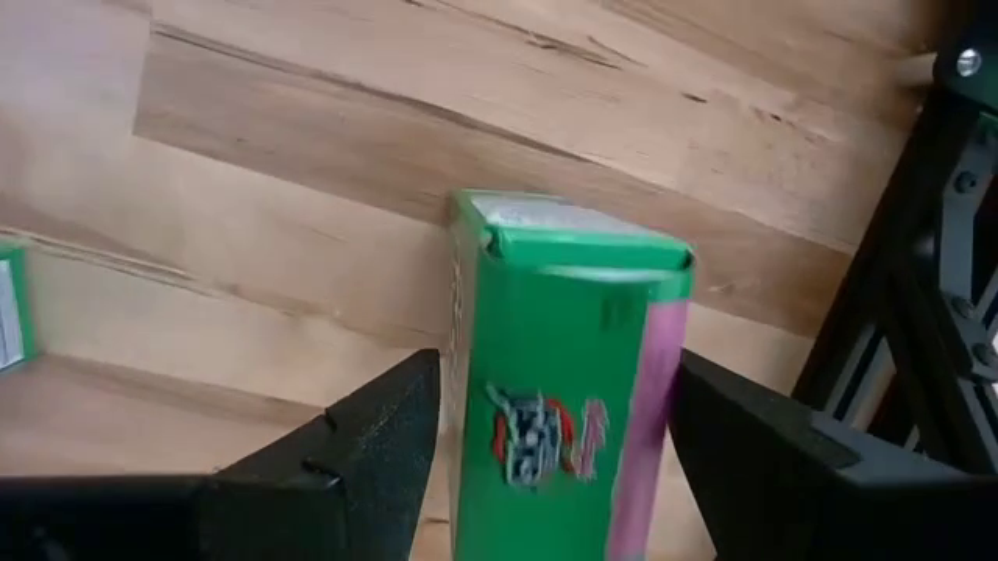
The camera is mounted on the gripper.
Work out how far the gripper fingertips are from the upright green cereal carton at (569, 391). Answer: 2.0 centimetres
